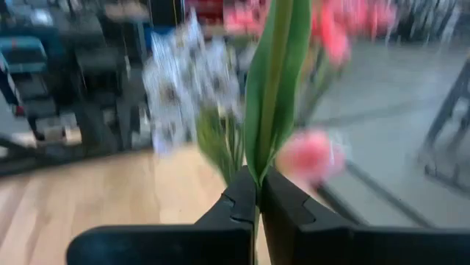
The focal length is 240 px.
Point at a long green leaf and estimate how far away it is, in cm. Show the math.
Pixel: (271, 110)
Edges: (246, 89), (295, 99)
Size in pixels = √((295 - 246)² + (99 - 89)²) = 50 px
Real size ≈ 1.9 cm
Depth = focal length × real size / size in pixels = 240 × 1.9 / 50 = 9.1 cm
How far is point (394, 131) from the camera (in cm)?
257.3
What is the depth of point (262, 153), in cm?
9.4
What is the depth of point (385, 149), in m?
2.298
